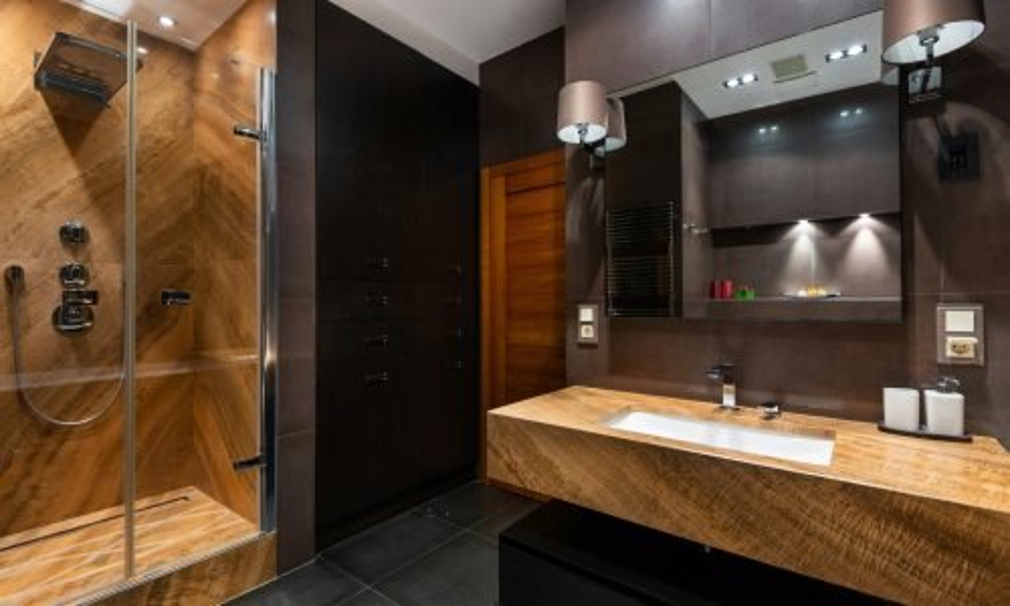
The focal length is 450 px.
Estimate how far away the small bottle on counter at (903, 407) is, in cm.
129.1
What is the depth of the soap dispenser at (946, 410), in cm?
122.6
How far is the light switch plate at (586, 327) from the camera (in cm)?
206.2
